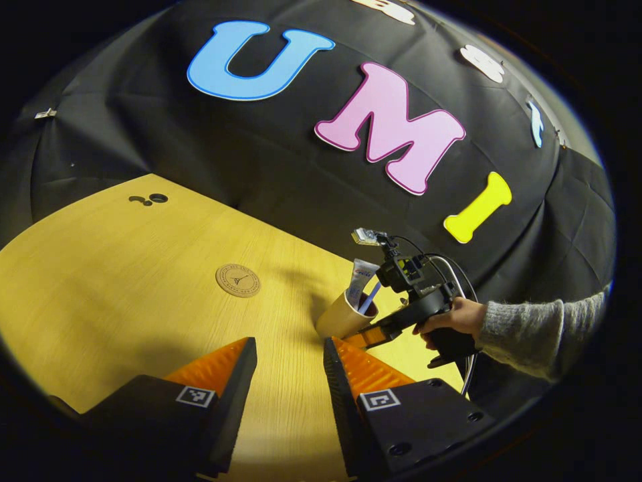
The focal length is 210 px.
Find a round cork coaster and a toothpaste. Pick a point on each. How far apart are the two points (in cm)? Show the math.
Round cork coaster: at (237, 280), depth ~ 41.3 cm
Toothpaste: at (365, 268), depth ~ 36.6 cm
Offset in the image plane ~ 24.3 cm
Depth offset = 41.3 - 36.6 = 4.7 cm
Total distance = sqrt(offset in the image plane**2 + depth offset**2) = sqrt(24.3**2 + 4.7**2) = 24.8 cm
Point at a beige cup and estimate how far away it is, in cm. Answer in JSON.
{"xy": [341, 320], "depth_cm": 35.6}
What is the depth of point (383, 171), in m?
0.512
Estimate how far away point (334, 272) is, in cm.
64.0
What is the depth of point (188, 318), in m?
0.282
